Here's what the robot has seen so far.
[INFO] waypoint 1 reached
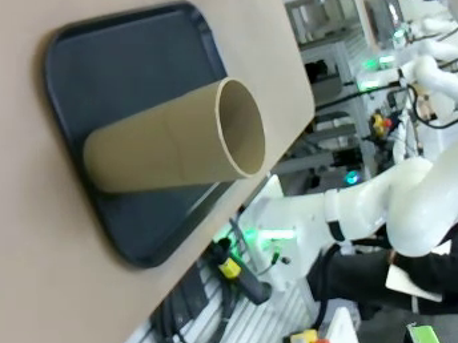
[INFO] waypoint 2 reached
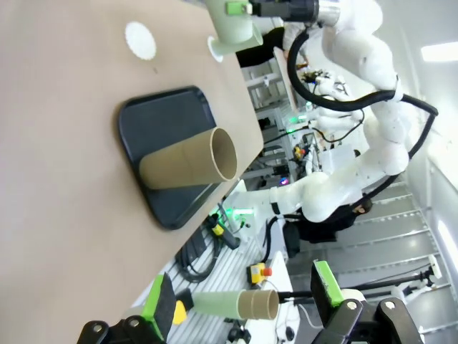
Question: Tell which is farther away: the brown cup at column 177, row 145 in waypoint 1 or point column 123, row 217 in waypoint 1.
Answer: point column 123, row 217 in waypoint 1

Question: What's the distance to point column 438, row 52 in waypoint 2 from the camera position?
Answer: 207.0cm

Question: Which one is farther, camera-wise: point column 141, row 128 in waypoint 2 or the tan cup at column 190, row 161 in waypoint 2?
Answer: point column 141, row 128 in waypoint 2

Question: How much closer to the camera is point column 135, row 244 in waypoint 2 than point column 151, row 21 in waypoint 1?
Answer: 15.6cm

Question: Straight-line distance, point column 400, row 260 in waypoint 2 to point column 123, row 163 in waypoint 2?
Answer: 387.2cm

